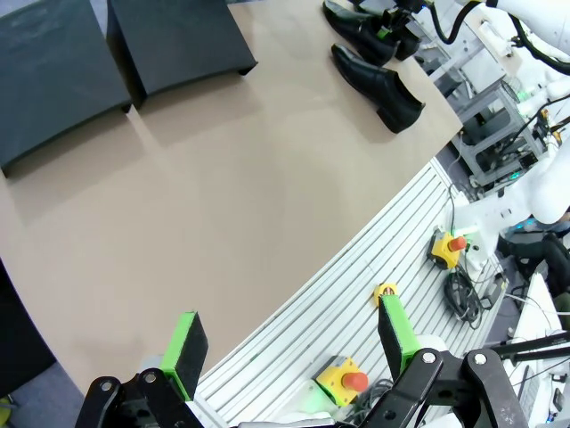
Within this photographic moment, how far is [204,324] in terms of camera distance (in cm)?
41.4

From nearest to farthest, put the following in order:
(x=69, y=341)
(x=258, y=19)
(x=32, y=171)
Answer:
(x=69, y=341) < (x=32, y=171) < (x=258, y=19)

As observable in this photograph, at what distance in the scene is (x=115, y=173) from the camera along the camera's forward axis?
0.42 metres

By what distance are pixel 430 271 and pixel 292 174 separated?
53.7 cm

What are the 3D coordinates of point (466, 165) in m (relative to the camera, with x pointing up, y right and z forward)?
(0.503, 1.657, 2.664)

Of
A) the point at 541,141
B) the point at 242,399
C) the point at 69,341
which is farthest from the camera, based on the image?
the point at 541,141

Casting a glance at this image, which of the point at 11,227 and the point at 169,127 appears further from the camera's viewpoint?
the point at 169,127

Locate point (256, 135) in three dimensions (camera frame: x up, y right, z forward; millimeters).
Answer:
(149, -54, 555)

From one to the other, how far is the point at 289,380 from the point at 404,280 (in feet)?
1.31

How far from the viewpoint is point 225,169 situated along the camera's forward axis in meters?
0.51

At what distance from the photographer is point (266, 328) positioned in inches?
23.53

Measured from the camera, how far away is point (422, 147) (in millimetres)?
782

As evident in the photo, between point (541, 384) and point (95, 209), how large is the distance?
1.38 metres

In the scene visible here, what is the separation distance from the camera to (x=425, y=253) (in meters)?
0.86

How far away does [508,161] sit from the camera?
239.4 centimetres

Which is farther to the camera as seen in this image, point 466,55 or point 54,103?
point 466,55

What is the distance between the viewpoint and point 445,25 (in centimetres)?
314.8

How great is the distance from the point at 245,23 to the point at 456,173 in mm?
2451

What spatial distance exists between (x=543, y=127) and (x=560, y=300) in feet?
4.86

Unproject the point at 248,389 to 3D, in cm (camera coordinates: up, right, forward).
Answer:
(-31.2, -7.1, 53.9)

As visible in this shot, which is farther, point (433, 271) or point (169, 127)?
point (433, 271)

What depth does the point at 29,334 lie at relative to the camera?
698 mm

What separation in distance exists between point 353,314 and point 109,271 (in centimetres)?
51.2
